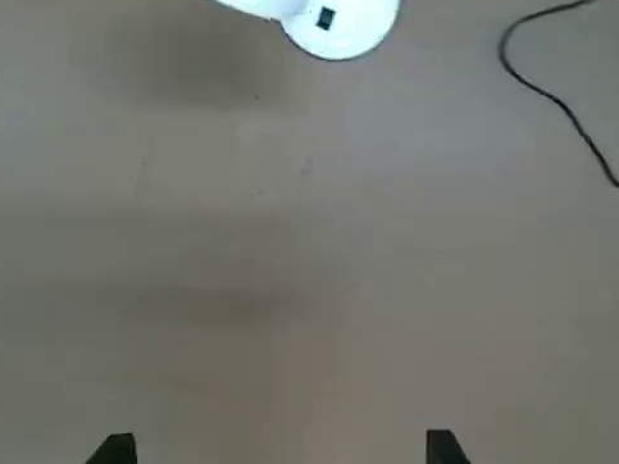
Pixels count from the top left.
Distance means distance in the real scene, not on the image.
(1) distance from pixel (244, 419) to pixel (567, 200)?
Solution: ~47.7 cm
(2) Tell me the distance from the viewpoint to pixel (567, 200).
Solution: ~58.0 cm
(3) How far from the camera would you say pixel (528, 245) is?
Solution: ~58.7 cm
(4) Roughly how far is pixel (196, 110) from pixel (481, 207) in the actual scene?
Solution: ~34.7 cm
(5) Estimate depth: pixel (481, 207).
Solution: ~58.3 cm
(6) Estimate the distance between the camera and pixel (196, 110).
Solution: ~57.2 cm
